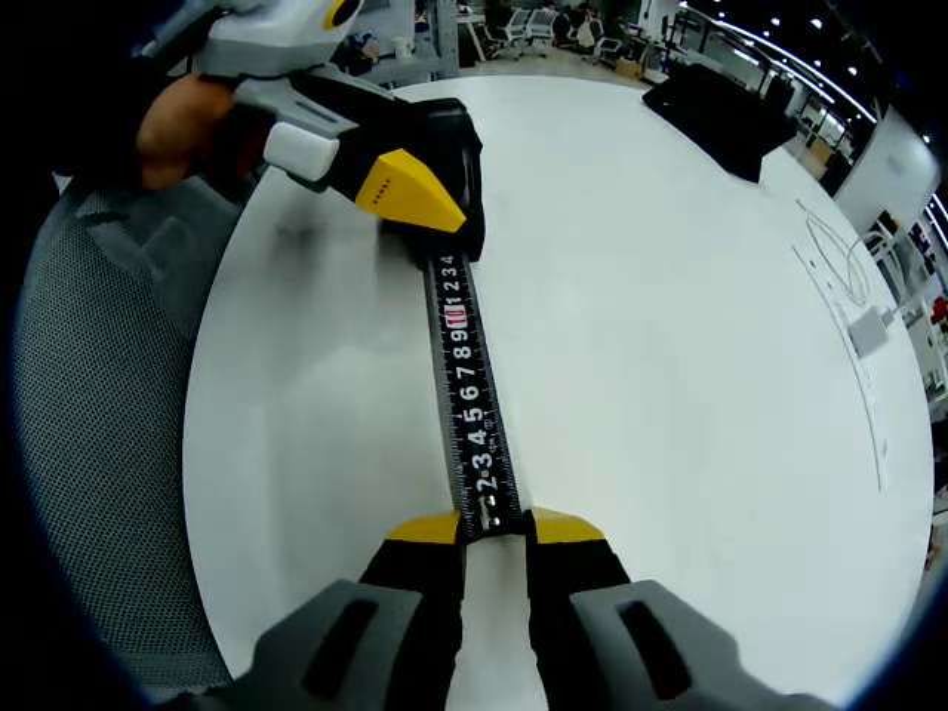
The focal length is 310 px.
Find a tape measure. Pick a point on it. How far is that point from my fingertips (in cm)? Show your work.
Where the fingertips would meet: pixel (496, 506), depth ~ 12.5 cm
Tape measure: pixel (471, 422), depth ~ 12.7 cm
Ahead = object depth - fingertip depth = 12.7 - 12.5 = 0.2 cm
Right of the fingertips ~ -1.0 cm
Down from the fingertips ~ -3.7 cm
Straight-line distance = sqrt(ahead**2 + right**2 + down**2) = sqrt(0.2**2 + (-1.0)**2 + (-3.7)**2) = 3.8 cm
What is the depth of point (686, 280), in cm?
17.9
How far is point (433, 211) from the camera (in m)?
0.129
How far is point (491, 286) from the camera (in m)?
0.174
